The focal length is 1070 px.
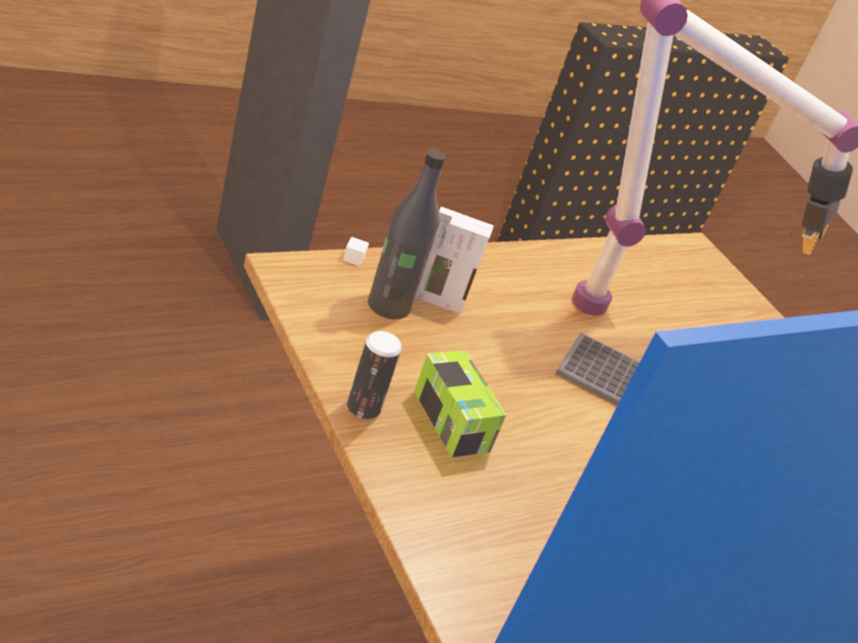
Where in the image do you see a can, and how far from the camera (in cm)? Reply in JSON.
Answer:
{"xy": [374, 375], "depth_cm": 152.3}

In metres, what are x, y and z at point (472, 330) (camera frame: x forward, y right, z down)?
(1.824, 0.074, 0.015)

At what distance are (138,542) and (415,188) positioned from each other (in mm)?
1202

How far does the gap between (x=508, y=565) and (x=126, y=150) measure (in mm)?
2629

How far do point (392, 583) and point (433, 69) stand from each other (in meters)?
2.503

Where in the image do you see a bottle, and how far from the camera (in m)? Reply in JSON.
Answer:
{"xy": [408, 244], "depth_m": 1.694}

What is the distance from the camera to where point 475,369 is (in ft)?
5.296

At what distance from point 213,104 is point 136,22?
0.394 metres

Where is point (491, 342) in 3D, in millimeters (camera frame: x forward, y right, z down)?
(1813, 106, 35)

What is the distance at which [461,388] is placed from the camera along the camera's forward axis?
5.152 ft

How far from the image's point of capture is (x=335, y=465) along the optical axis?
9.046 ft

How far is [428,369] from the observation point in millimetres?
1612

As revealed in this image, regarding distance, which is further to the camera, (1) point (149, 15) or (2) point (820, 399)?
(1) point (149, 15)

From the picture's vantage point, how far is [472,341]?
1.801m

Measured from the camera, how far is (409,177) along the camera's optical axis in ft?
13.119

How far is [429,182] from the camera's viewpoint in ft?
5.412

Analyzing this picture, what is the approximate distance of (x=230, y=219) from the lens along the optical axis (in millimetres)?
3289

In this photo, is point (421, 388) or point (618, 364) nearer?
point (421, 388)

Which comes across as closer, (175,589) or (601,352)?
(601,352)
